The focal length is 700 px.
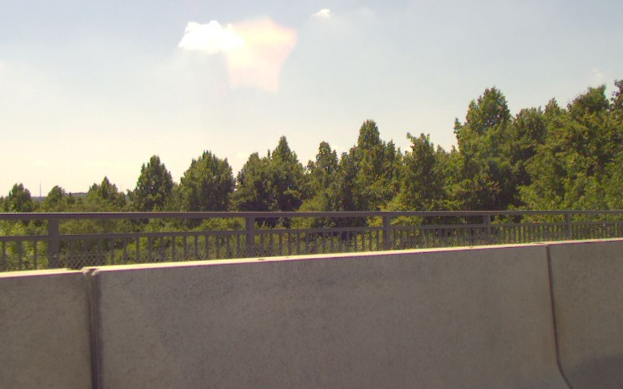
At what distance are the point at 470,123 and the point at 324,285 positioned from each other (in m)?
13.9

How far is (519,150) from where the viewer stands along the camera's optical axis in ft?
131

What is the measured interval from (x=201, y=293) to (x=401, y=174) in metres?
16.7

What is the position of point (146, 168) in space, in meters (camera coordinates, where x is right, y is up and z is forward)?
(-18.54, 2.84, 77.09)

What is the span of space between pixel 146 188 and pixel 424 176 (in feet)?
141

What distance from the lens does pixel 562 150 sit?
28182mm

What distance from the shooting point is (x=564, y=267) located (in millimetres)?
5169

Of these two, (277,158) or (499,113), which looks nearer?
(499,113)

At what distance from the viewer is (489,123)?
4356 cm

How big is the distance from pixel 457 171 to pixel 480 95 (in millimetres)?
5872

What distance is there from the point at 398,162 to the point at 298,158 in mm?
20563

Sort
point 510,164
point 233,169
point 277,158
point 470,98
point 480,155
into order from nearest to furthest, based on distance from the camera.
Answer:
point 510,164 < point 480,155 < point 470,98 < point 277,158 < point 233,169

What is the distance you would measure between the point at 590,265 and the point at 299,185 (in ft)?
174

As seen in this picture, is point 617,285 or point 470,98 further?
point 470,98

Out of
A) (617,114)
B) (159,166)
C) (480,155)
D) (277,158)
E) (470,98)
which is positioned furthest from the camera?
(159,166)

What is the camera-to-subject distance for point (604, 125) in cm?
2829

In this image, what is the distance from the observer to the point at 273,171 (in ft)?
190

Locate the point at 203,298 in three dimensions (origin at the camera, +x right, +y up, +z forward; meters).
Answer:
(-6.65, -6.19, 42.51)

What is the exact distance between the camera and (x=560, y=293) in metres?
5.10

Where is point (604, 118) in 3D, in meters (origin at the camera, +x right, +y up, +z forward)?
(11.61, 2.93, 29.47)

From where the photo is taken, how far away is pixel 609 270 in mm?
5602

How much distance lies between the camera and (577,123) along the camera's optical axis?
94.3ft

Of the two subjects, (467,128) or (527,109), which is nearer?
(467,128)
